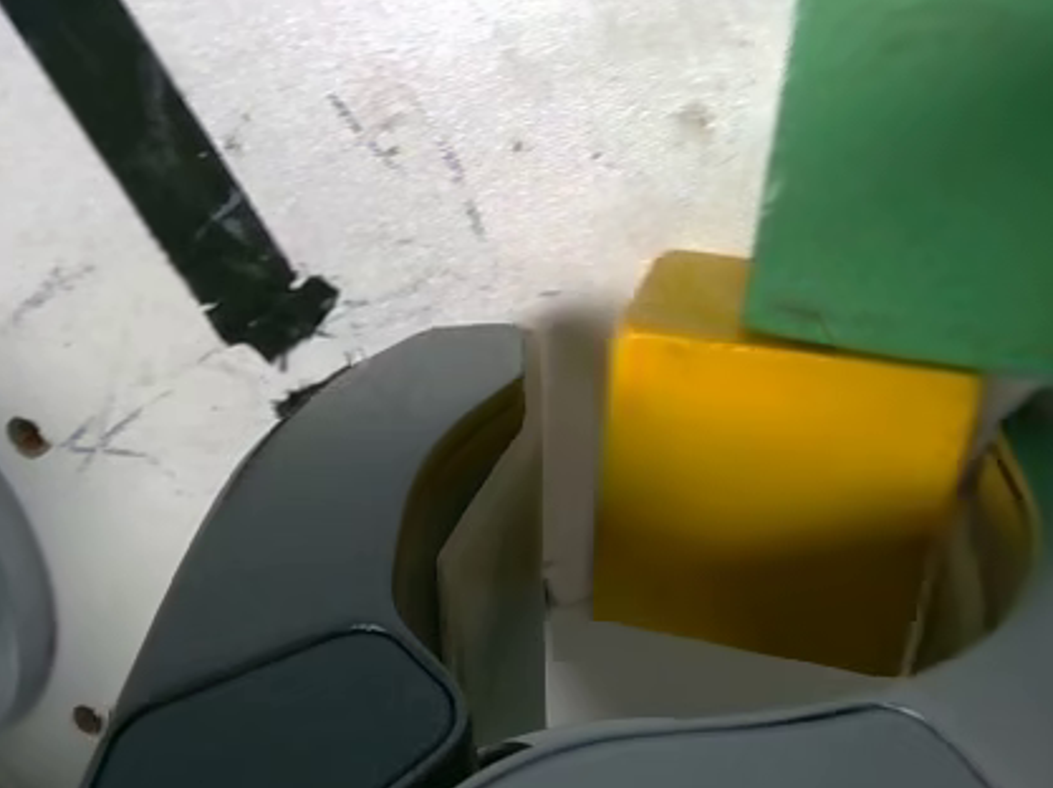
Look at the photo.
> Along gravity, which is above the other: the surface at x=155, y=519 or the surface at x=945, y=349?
The surface at x=945, y=349
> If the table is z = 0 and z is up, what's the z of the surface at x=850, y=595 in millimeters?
Approximately 42 millimeters
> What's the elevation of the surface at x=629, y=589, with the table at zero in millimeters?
Approximately 42 millimeters
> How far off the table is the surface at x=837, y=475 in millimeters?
Approximately 41 millimeters
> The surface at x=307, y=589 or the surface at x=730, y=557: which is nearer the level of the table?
The surface at x=730, y=557
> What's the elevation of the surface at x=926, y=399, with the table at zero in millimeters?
Approximately 41 millimeters
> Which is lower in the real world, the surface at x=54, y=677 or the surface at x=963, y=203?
The surface at x=54, y=677
